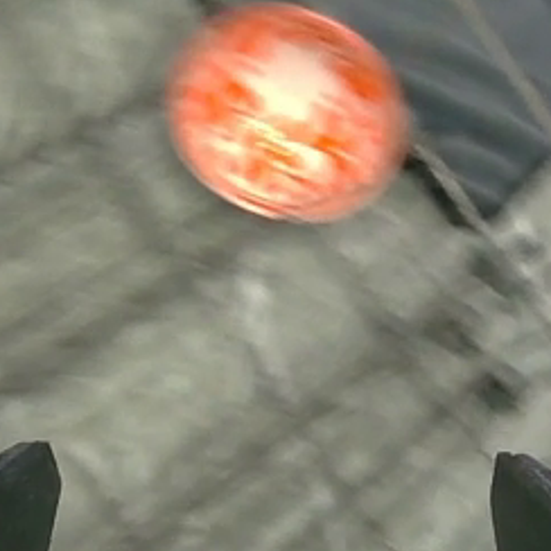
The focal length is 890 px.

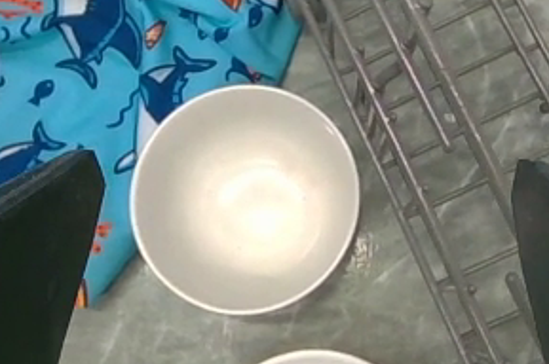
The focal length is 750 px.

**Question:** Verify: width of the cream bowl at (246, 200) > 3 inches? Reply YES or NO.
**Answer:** YES

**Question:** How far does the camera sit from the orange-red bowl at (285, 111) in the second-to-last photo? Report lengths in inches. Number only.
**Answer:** 19.3

